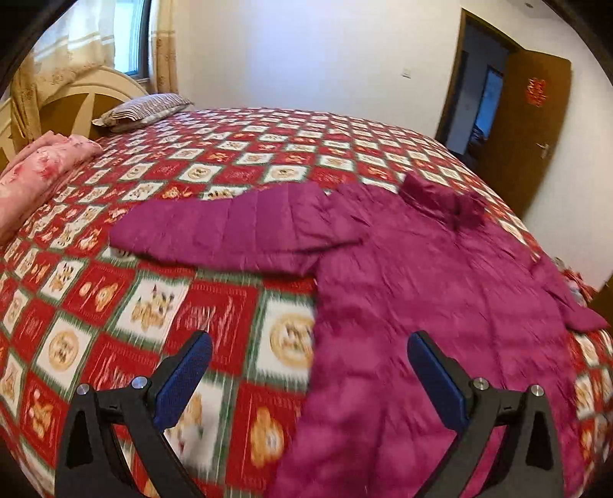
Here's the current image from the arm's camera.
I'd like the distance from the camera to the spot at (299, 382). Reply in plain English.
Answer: It's 17.7 cm away.
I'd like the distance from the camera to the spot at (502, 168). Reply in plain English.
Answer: It's 172.2 cm away.
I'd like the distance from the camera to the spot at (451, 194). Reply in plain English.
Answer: It's 34.8 cm away.
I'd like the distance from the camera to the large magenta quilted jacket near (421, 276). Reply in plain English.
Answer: It's 25.8 cm away.
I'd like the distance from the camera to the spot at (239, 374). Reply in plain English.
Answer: It's 17.5 cm away.
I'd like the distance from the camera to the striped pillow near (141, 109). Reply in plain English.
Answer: It's 79.2 cm away.
